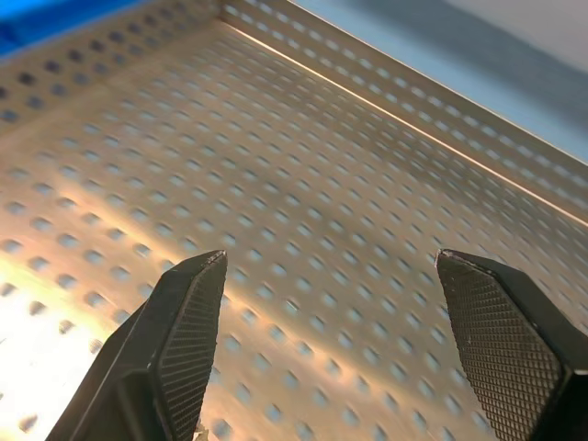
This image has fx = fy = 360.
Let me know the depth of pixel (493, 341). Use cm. 7.4 centimeters.
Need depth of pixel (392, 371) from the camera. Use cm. 21.4 centimeters.
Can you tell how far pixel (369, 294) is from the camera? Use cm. 24.1 centimeters.
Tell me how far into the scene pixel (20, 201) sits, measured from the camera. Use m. 0.212 meters.
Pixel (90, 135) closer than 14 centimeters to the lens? No.
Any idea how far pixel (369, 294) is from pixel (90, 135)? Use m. 0.223 meters.
